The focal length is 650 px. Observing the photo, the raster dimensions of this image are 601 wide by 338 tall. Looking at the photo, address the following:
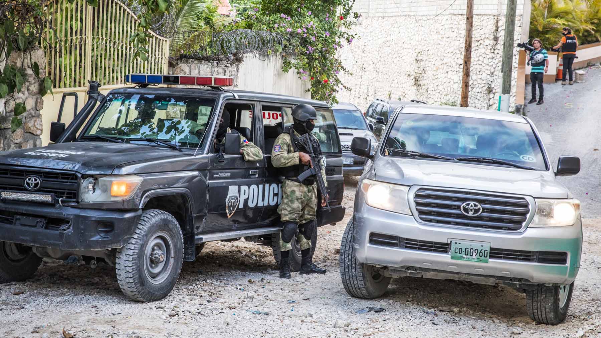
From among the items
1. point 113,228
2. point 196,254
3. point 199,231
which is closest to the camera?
point 113,228

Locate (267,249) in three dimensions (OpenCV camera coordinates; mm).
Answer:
(-454, 1110, 8945)

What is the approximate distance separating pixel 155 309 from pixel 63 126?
2225 mm

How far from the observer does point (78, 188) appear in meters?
5.15

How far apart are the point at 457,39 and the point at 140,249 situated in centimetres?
2626

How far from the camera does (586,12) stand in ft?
106

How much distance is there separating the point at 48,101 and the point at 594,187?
12906 mm

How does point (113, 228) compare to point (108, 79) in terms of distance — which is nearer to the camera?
point (113, 228)

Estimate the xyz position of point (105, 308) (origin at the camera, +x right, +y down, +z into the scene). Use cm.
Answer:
(-160, 115, 532)

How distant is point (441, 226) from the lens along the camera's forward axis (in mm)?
5293

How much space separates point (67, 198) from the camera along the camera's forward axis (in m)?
5.22

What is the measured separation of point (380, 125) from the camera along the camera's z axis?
16469 millimetres

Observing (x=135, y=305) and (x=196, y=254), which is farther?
(x=196, y=254)

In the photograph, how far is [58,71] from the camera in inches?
360

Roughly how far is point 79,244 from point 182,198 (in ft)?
3.62

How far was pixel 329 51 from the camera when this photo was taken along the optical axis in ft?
56.6

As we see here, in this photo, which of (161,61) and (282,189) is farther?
(161,61)

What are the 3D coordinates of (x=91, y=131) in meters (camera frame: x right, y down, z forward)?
(-2.09, -0.37, 6.49)

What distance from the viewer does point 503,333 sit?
5320 millimetres

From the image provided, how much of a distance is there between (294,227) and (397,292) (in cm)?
128

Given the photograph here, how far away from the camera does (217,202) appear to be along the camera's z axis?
627 cm

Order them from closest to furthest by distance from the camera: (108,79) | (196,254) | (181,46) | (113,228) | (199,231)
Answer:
(113,228), (199,231), (196,254), (108,79), (181,46)

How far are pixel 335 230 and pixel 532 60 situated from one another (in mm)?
14105
